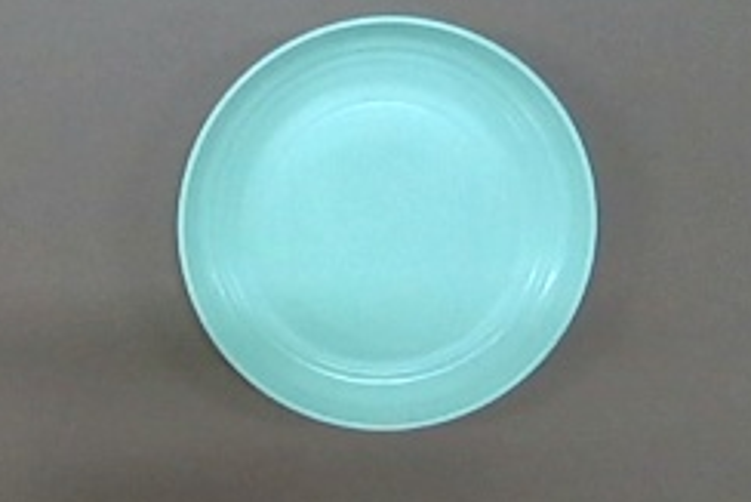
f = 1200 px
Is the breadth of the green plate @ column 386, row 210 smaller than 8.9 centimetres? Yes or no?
no
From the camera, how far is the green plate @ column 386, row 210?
It's about 58.3 centimetres away.
